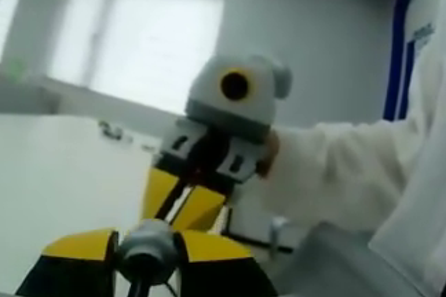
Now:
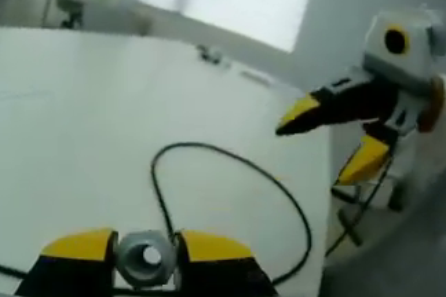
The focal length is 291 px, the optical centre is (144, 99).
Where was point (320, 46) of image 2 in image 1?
hidden
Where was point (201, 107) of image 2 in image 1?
[90, 190]
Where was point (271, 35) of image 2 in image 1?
[175, 103]
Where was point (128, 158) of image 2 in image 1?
[10, 246]
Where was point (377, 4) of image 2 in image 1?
[282, 59]
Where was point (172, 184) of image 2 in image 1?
hidden
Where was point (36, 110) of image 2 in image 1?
out of view
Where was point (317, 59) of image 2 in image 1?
hidden
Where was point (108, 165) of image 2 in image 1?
out of view
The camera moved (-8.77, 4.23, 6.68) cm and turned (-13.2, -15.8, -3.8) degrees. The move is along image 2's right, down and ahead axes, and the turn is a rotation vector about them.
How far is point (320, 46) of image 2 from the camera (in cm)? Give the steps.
Match in image 1: hidden, so can't triangulate
Depth by eye ≈ 197.5 cm
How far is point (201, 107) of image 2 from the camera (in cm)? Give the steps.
Match in image 1: (90, 190)
Lens distortion: too large to triangulate
Depth by eye ≈ 74.8 cm
